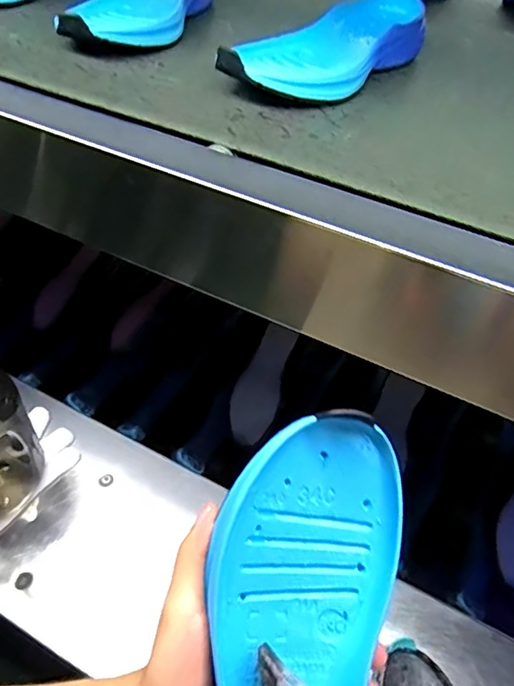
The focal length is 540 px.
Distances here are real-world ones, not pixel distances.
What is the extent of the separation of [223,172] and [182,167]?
0.028 meters

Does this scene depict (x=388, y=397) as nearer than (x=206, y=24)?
No

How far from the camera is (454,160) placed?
39.7 centimetres

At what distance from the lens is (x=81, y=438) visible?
2.180ft

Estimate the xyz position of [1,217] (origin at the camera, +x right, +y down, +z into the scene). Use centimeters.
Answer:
(-44.1, -21.7, 92.6)

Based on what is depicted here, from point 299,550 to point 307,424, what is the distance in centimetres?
6.5

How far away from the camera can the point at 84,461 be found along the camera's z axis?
647 mm

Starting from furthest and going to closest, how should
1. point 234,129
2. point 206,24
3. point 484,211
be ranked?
point 206,24, point 234,129, point 484,211

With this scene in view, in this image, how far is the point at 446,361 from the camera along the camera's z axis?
1.713 feet

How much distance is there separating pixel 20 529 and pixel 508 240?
57.4cm

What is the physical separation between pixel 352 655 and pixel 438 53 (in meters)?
0.536

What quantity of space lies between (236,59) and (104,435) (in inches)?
17.66

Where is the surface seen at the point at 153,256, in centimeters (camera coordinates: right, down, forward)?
(-13.2, -10.9, 68.2)

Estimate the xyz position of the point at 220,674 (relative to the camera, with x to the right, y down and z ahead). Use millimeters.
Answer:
(-17, 154, 246)

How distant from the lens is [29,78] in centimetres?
45.1

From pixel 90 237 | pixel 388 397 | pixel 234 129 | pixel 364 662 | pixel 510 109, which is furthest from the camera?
pixel 388 397

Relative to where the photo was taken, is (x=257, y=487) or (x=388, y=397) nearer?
(x=257, y=487)

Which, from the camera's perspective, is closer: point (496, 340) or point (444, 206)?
point (444, 206)

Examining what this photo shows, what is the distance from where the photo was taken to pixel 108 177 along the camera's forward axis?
0.600 m

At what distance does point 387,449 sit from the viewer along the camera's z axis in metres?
0.264

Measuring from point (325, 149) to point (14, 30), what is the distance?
1.106 feet

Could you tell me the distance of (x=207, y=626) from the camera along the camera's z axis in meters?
0.251

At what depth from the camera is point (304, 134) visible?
1.350 ft
